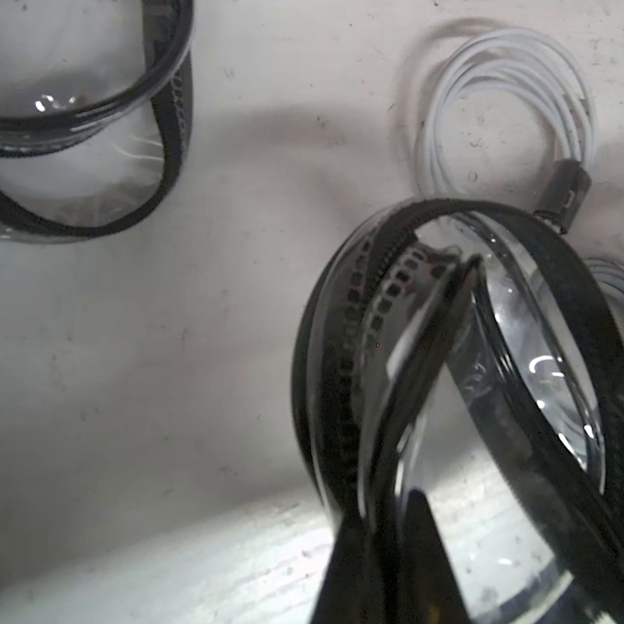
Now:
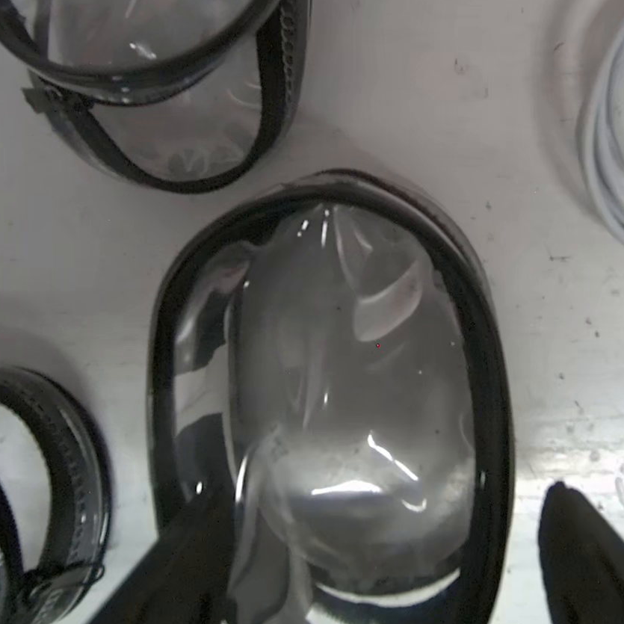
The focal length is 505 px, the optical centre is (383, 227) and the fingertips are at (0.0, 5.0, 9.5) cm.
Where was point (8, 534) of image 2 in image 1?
out of view
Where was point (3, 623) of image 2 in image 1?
out of view
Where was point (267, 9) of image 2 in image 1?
[172, 69]
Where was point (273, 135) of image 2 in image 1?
[172, 181]
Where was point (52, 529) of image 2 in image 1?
out of view
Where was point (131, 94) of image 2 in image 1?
[31, 142]
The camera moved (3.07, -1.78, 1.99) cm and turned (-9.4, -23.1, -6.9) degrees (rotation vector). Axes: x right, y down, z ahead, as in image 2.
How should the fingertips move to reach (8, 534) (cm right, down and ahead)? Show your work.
Same point in image 1: out of view, so can't triangulate
Depth ≈ 12.0 cm
Right of the camera ≈ -8.9 cm
Down from the camera ≈ 6.9 cm
From the fingertips = (right, down, depth) - fingertips = (-8.9, 6.9, 12.0) - (0.0, 5.0, 9.5) = (-8.9, 1.9, 2.5) cm
If I closed now, would that point be between the fingertips? no
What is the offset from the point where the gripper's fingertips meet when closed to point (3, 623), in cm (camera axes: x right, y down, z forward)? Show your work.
Same point in image 1: out of view, so can't triangulate
Depth ≈ 12.0 cm
Right of the camera ≈ -9.1 cm
Down from the camera ≈ 8.8 cm
From the fingertips = (right, down, depth) - fingertips = (-9.1, 8.8, 12.0) - (0.0, 5.0, 9.5) = (-9.1, 3.8, 2.5) cm
If I closed now, would that point be between the fingertips? no
